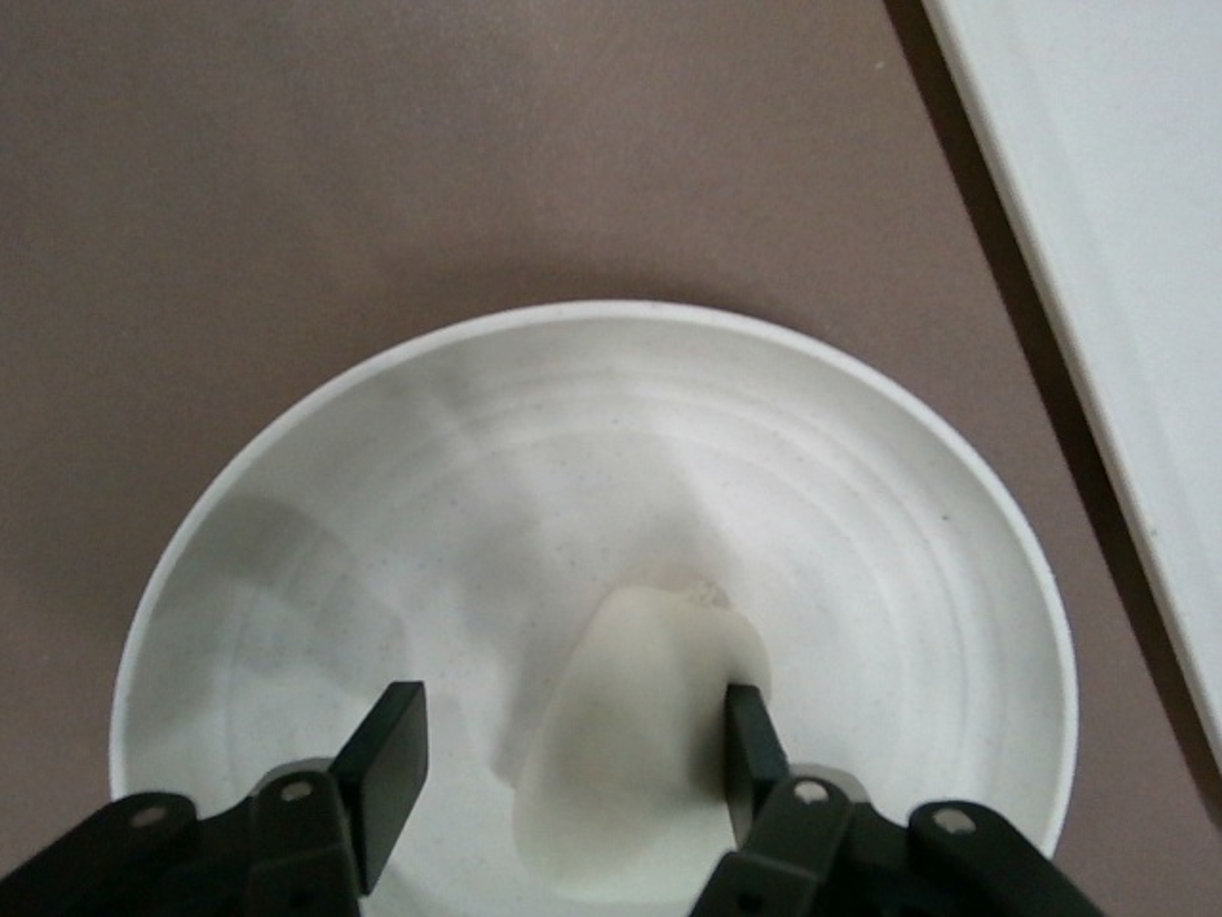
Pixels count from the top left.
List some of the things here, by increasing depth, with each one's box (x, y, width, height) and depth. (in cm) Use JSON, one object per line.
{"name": "white oval object", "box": [514, 585, 255, 317], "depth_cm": 15.3}
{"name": "white plate", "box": [111, 302, 966, 615], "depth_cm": 15.6}

